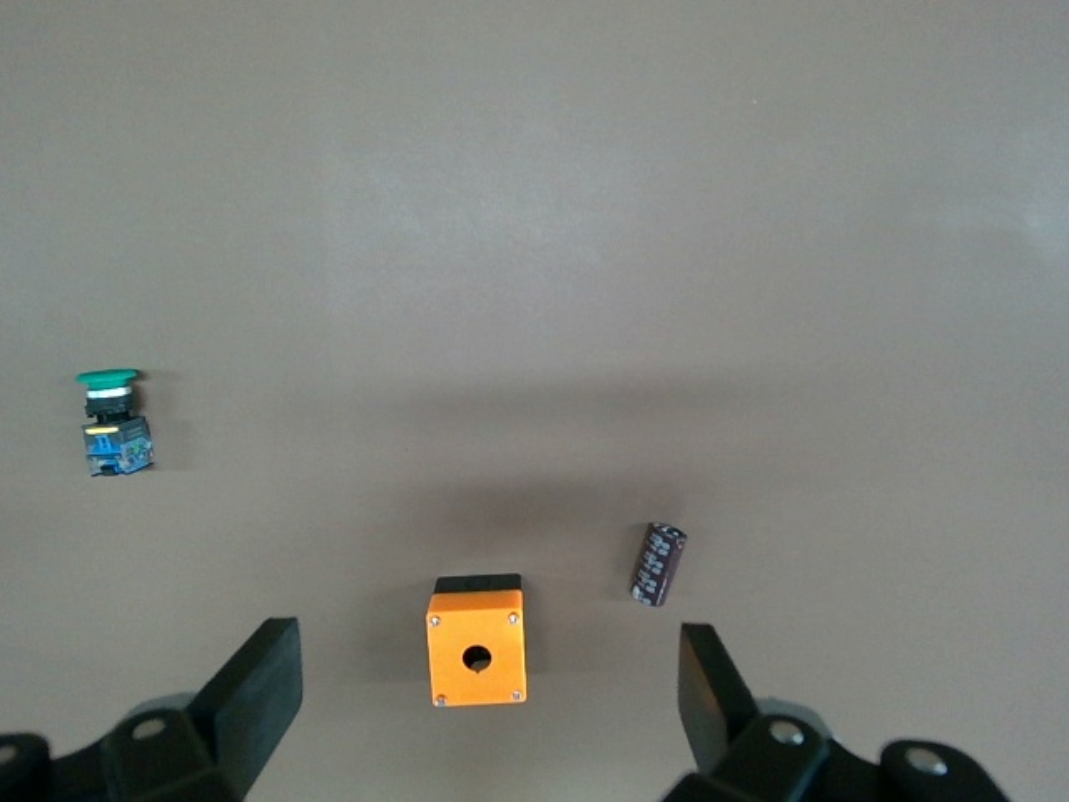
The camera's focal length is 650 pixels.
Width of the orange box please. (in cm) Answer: approx. 7.5 cm
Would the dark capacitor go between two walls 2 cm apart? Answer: no
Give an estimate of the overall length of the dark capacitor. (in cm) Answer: approx. 6.8 cm
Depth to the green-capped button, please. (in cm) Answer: approx. 47.9 cm
